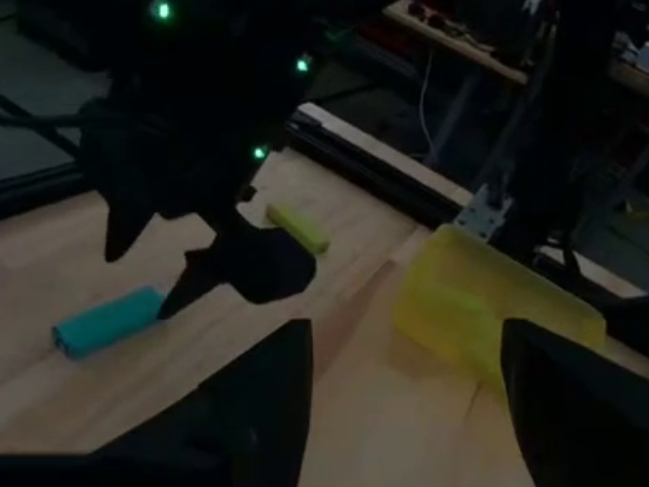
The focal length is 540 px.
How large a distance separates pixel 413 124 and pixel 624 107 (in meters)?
1.21

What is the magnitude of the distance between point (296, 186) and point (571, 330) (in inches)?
13.61

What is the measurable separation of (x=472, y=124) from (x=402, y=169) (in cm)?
225.7

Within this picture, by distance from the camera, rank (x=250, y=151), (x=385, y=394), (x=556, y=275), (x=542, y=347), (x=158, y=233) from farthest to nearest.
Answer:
(x=556, y=275) → (x=158, y=233) → (x=385, y=394) → (x=250, y=151) → (x=542, y=347)

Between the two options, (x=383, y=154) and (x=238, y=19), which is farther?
(x=383, y=154)

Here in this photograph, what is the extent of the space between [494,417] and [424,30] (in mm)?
2409

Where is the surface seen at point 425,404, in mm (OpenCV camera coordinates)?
(82, 130, 433)

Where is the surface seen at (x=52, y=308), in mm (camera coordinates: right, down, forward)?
(-190, 46, 390)

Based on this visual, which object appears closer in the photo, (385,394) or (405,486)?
(405,486)

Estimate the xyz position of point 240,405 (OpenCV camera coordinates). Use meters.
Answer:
(-0.011, 0.021, 0.071)

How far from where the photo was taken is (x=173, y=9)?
0.825 feet

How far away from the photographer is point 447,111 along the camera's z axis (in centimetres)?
290.2

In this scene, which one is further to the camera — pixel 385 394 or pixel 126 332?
pixel 385 394

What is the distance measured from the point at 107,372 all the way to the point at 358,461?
178mm

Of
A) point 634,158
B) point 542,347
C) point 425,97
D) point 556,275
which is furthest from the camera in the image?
point 425,97

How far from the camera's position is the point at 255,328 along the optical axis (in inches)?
17.30

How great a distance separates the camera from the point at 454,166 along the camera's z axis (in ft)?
9.79

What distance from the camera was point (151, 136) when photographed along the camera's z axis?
290 mm

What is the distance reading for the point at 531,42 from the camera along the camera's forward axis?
241.9 cm

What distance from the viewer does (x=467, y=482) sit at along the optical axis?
38.2 centimetres

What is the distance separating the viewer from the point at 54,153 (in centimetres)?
200.4

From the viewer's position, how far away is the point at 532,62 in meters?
2.48

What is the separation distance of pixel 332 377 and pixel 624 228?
11.522ft
